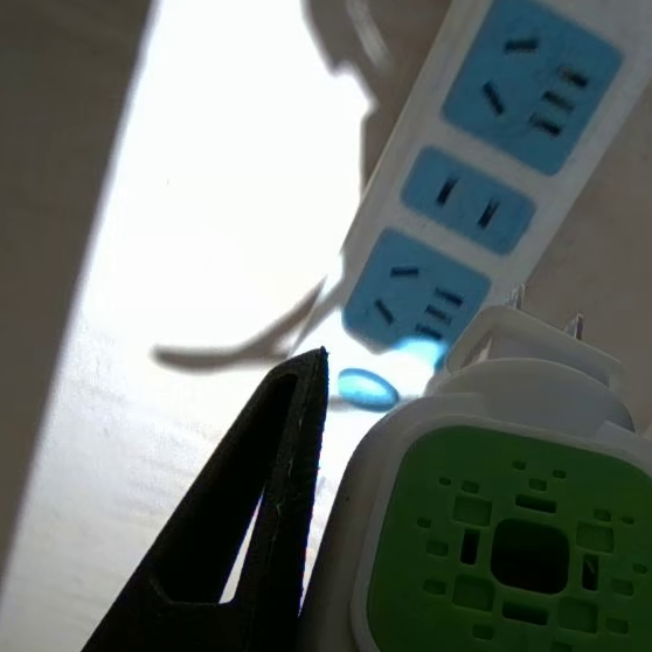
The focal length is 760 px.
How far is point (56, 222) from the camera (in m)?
0.26
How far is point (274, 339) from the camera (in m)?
0.27
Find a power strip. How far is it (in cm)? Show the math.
Location: (485, 171)
Endpoints: (401, 110), (580, 192)
Size in the image = √((580 − 401)² + (192 − 110)²) = 197 px
Actual size ≈ 5.2 cm
Depth = focal length × actual size ÷ size in the image = 760 × 5.2 ÷ 197 = 20.1 cm
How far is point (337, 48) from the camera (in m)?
0.22
